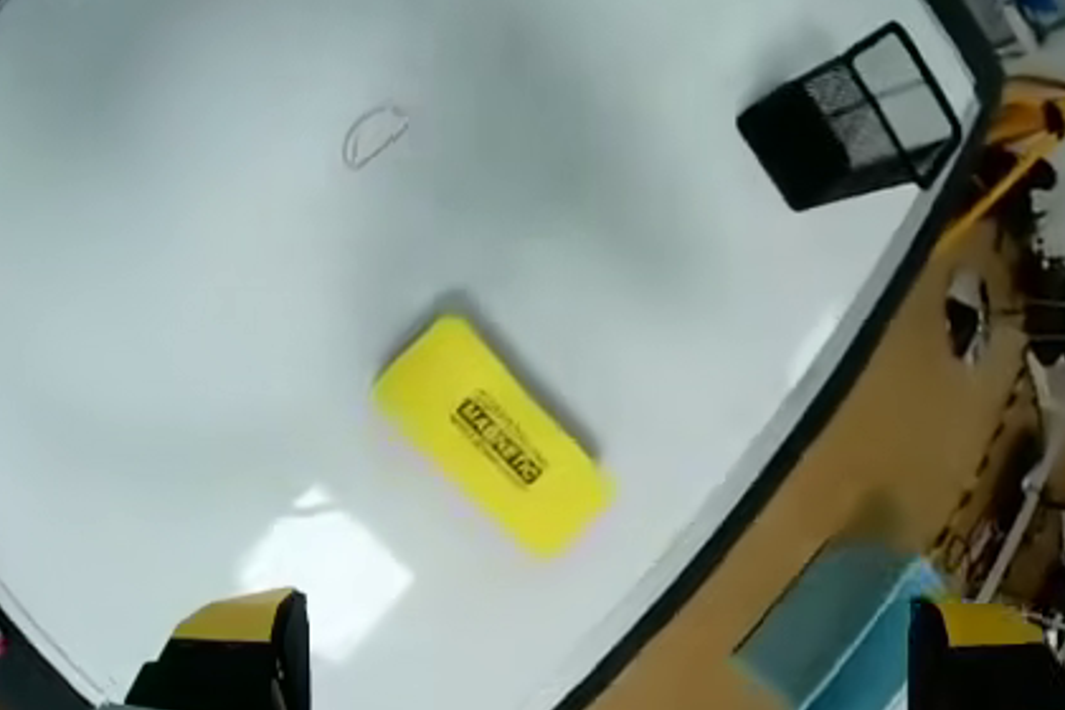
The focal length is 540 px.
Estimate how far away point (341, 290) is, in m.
0.213
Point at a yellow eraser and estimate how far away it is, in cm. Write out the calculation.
Position in the image: (447, 391)
Edge pixels: (452, 479), (536, 401)
Size in the image = √((536 - 452)² + (479 - 401)²) = 115 px
Actual size ≈ 4.8 cm
Depth = focal length × actual size / size in the image = 540 × 4.8 / 115 = 22.5 cm
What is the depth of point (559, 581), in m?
0.258
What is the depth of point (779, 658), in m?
1.180
